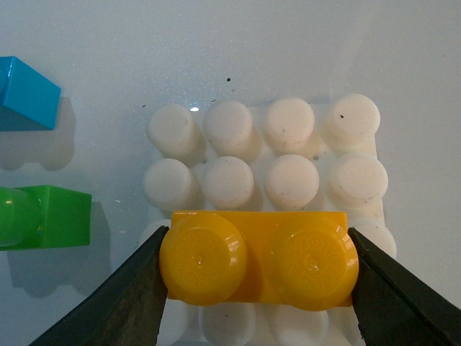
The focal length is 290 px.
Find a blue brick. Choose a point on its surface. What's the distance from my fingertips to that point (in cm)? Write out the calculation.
Where the fingertips would meet: pixel (254, 237), depth: about 10.2 cm
Blue brick: pixel (25, 94), depth: about 16.8 cm
Forward = object depth - fingertip depth = 16.8 - 10.2 = 6.6 cm
Right of the fingertips: about -12.9 cm
Down from the fingertips: about -7.0 cm
Distance = sqrt(forward^2 + right^2 + down^2) = sqrt(6.6^2 + (-12.9)^2 + (-7.0)^2) = 16.1 cm
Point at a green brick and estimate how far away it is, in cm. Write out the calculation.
Pixel: (43, 217)
Opposite edges: (45, 185), (45, 248)
Apparent size = 248 - 185 = 63 px
Physical size: about 3.0 cm
Distance = focal length * physical size / apparent size = 290 * 3.0 / 63 = 13.8 cm
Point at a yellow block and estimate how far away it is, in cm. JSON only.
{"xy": [258, 258], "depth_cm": 9.0}
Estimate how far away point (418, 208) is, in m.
0.152
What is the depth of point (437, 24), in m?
0.171
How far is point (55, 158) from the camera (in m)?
0.186
